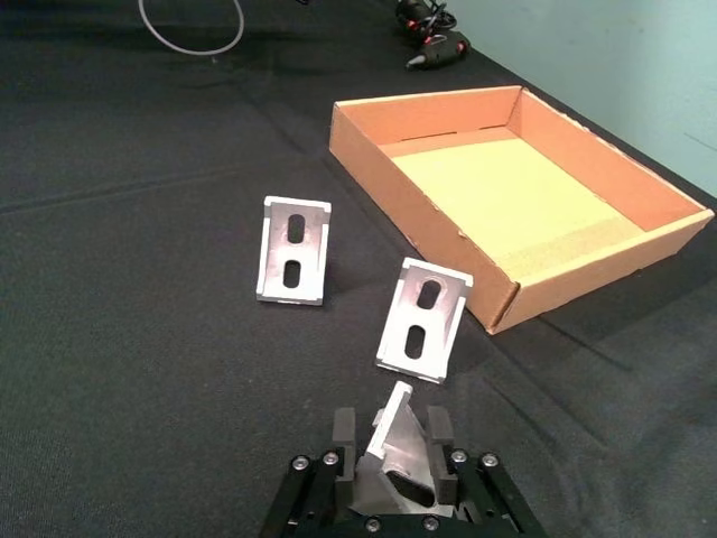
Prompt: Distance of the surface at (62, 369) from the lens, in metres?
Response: Looks like 0.193 metres.

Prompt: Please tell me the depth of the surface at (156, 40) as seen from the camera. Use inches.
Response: It's about 17.4 inches away.

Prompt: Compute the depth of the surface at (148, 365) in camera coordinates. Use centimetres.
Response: 20.1 centimetres from the camera.

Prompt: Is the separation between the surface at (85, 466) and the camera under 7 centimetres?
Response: No

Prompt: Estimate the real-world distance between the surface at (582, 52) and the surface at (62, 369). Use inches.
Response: Looks like 34.4 inches.

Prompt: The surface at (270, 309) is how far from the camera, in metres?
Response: Its depth is about 0.235 metres.

